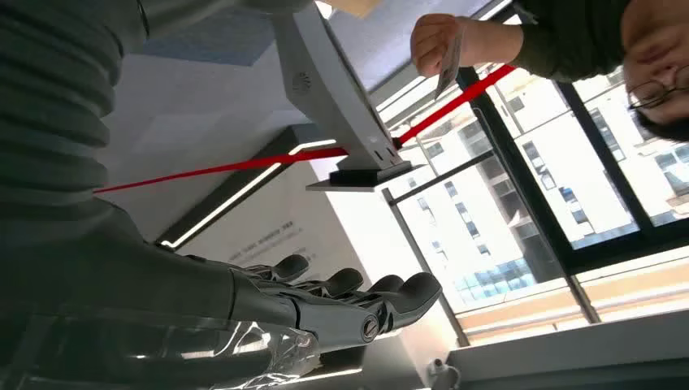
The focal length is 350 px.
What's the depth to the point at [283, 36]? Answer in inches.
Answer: Roughly 53.9 inches.
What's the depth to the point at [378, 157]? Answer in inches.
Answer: Roughly 51.9 inches.
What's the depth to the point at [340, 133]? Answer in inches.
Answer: Roughly 53.4 inches.
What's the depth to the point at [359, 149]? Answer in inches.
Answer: Roughly 51.8 inches.
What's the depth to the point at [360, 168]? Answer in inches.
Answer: Roughly 52.1 inches.
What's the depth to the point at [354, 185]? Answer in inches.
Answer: Roughly 48.2 inches.
